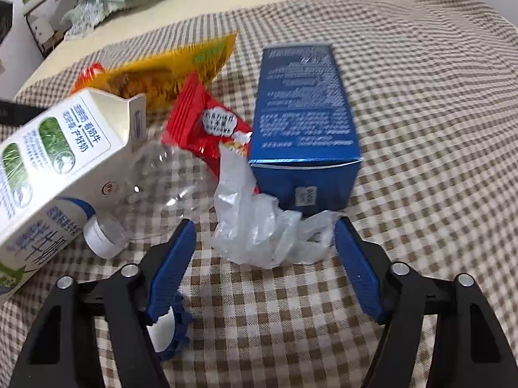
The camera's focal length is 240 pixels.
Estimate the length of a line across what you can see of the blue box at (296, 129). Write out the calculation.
True span ~ 5.9 cm
Endpoints: (253, 129), (354, 129)
Apparent span = 354 - 253 = 101 px
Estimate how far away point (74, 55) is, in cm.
49.9
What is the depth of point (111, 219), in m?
0.143
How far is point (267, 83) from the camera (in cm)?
16.7
